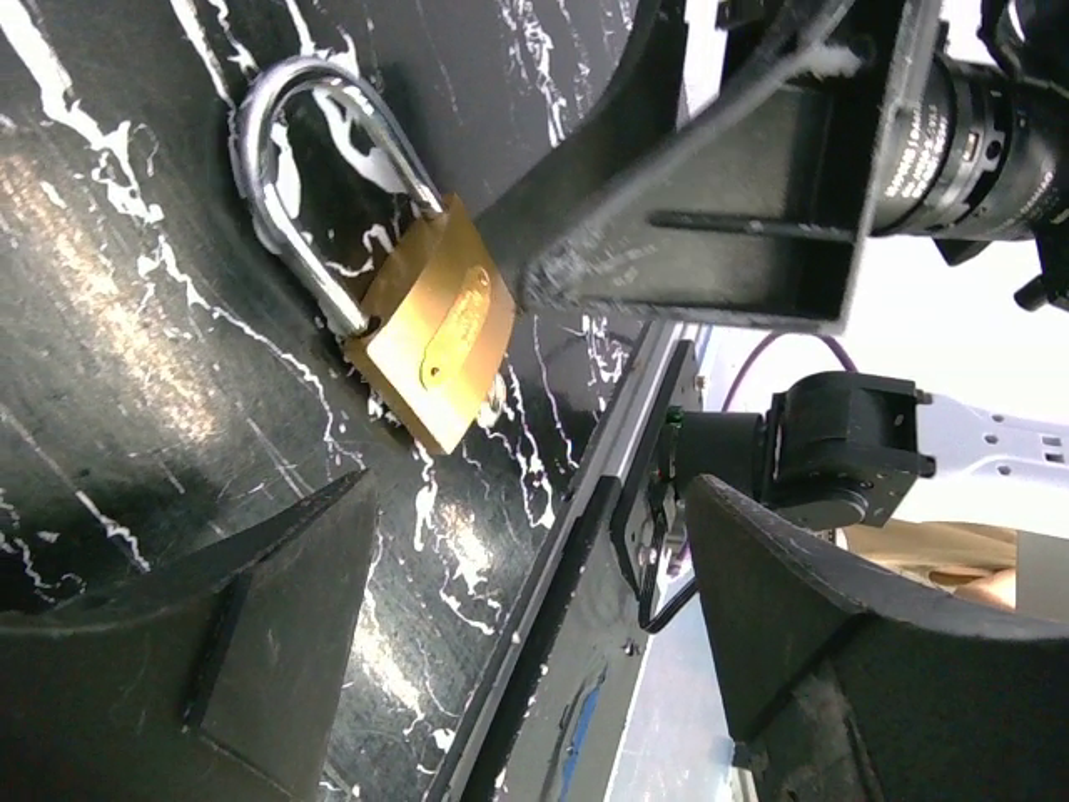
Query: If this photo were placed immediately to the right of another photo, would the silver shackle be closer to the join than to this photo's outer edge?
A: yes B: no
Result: A
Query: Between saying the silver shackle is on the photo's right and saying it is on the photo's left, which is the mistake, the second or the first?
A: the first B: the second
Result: A
